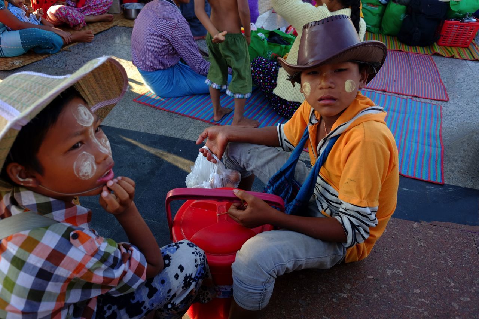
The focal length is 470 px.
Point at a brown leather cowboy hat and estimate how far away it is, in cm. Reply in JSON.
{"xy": [334, 48], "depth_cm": 115.2}
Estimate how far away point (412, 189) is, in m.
1.909
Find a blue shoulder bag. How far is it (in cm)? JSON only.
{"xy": [292, 186], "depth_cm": 139.5}
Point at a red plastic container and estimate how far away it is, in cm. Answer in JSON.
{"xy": [213, 238], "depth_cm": 126.3}
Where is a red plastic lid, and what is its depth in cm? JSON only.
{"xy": [211, 227], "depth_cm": 129.2}
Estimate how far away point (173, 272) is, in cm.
116.0
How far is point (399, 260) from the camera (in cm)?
143.7
